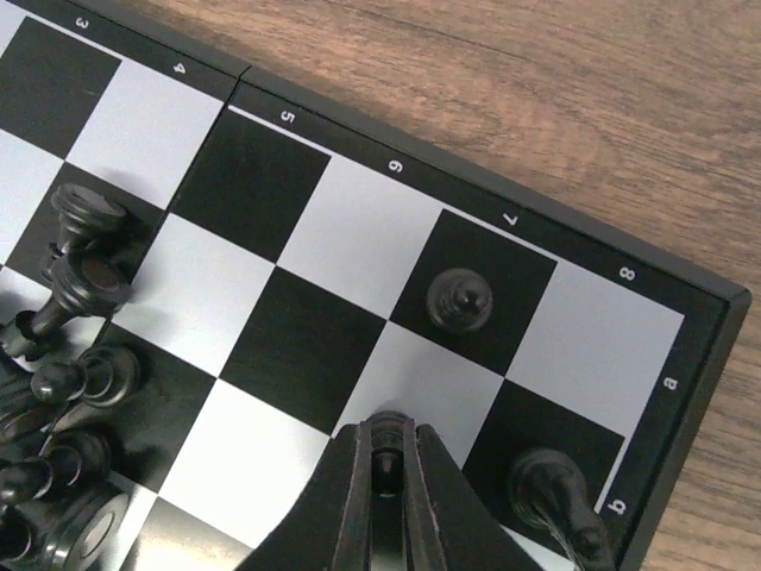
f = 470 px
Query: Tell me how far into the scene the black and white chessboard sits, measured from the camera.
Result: 11.7 cm
